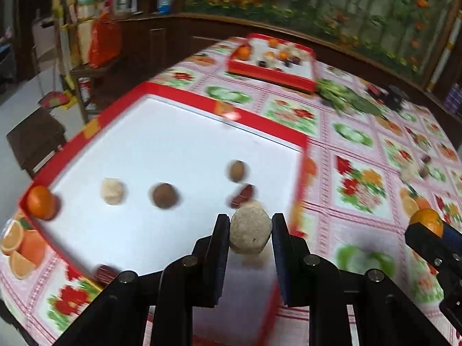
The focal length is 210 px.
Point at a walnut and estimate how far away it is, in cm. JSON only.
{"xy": [237, 170], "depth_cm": 22.2}
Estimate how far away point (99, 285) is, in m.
0.12
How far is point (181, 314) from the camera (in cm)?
4.7
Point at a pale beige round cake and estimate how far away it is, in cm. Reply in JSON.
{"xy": [251, 237], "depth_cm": 10.9}
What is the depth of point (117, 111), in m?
0.25
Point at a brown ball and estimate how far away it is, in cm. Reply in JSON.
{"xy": [164, 195], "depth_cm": 18.0}
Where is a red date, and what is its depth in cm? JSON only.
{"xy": [242, 195], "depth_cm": 20.7}
